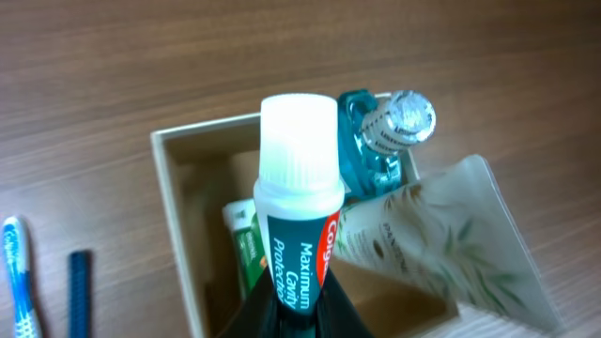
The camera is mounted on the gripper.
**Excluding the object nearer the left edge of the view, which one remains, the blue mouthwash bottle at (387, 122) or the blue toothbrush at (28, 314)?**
the blue mouthwash bottle

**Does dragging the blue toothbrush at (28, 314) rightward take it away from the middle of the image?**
no

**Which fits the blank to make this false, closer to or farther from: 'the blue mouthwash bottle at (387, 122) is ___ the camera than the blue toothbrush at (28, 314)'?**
farther from

